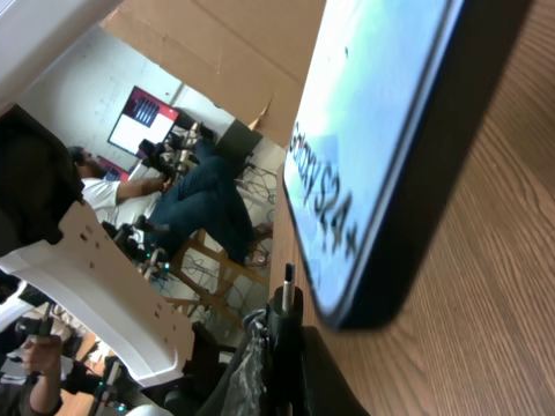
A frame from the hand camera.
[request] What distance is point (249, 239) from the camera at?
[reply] approx. 224.9 cm
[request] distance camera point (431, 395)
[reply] approx. 30.2 cm
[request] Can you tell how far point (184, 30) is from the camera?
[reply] approx. 70.4 cm
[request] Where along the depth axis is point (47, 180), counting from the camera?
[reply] approx. 28.5 cm
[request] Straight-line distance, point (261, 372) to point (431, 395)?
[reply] approx. 29.5 cm
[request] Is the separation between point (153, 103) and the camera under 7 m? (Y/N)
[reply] Y
